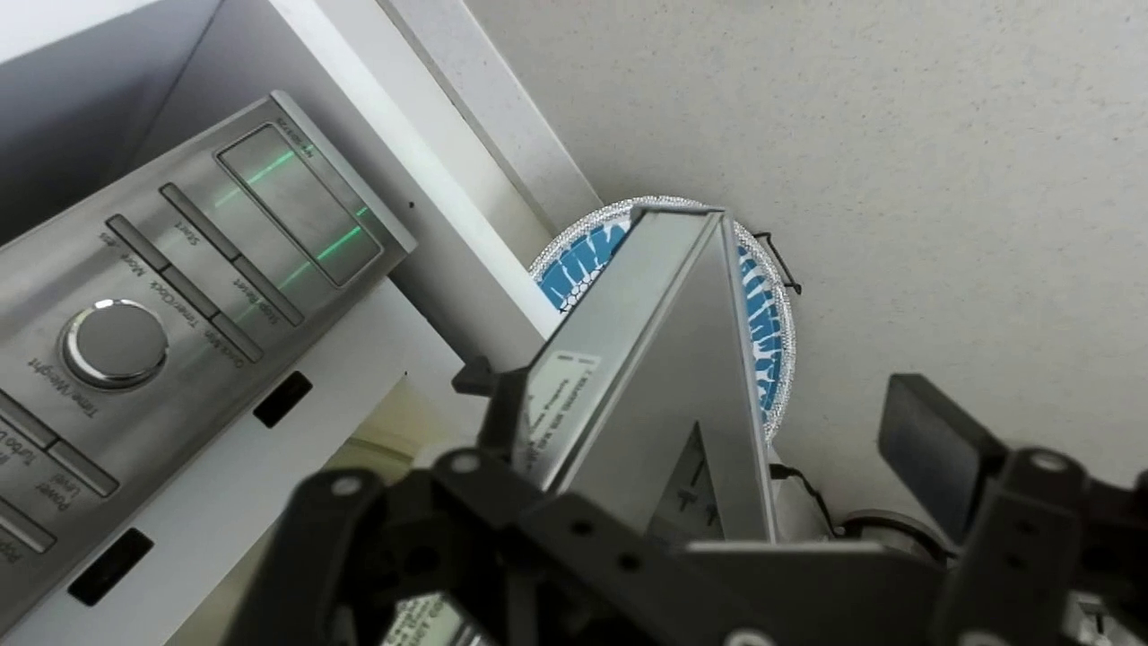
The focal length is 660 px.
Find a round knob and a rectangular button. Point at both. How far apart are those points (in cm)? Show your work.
Round knob: at (113, 335), depth ≈ 21.0 cm
Rectangular button: at (101, 483), depth ≈ 21.0 cm
Difference in the image plane ≈ 4.7 cm
Depth difference = 21.0 − 21.0 = 0.0 cm
Distance = √(difference in the image plane² + depth difference²) = √(4.7² + 0.0²) = 4.7 cm
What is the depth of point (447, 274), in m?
0.339
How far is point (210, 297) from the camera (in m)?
0.243
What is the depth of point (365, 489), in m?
0.107
